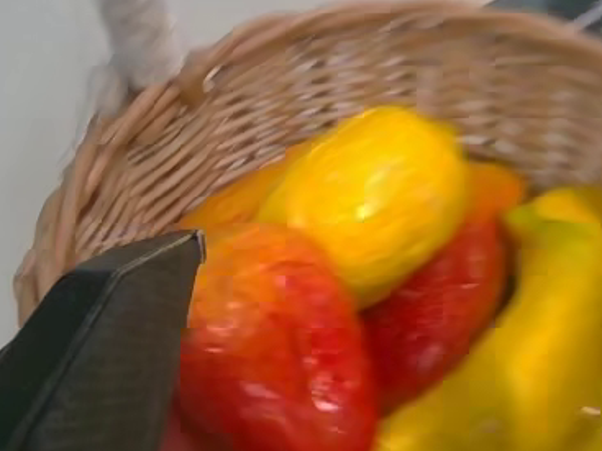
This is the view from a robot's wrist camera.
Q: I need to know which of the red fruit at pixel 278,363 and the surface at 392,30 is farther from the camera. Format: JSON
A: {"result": "surface at 392,30"}
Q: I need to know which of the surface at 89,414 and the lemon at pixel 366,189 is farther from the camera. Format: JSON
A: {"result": "lemon at pixel 366,189"}
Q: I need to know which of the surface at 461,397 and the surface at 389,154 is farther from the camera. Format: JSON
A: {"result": "surface at 389,154"}
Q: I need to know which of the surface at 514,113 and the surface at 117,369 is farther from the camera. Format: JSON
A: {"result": "surface at 514,113"}
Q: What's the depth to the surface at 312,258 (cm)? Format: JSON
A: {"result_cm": 17}
